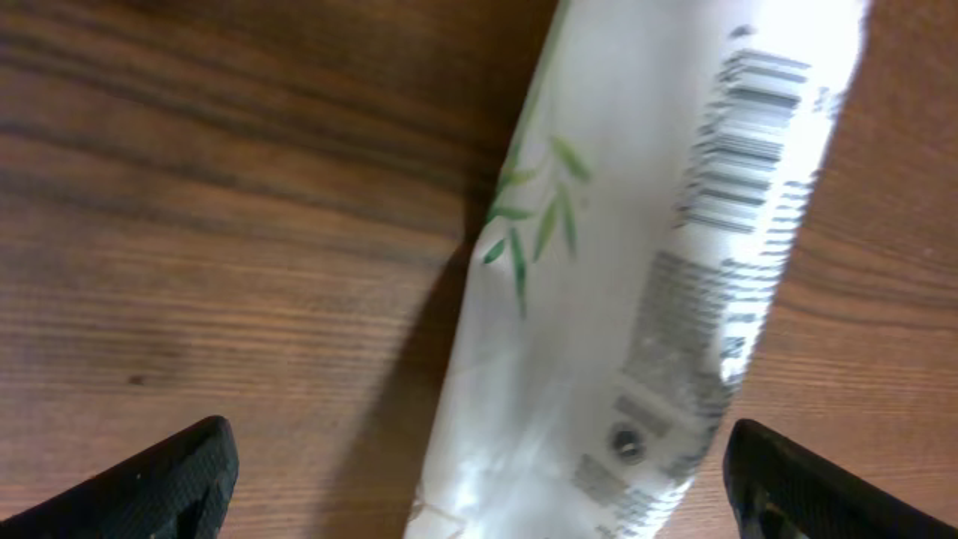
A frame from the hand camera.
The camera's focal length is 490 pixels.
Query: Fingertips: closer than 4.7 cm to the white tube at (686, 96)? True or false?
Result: false
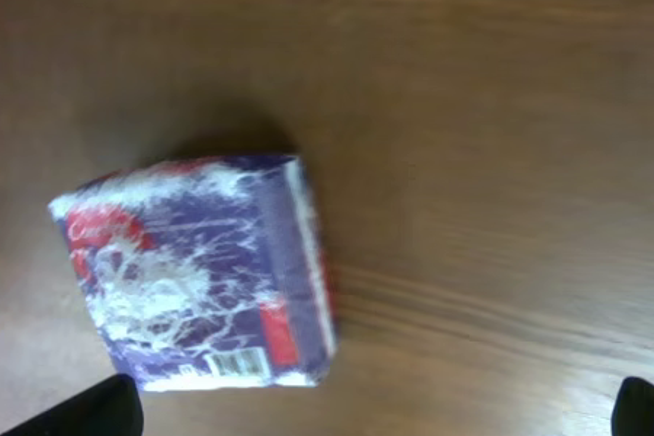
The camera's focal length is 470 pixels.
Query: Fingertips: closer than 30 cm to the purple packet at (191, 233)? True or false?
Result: true
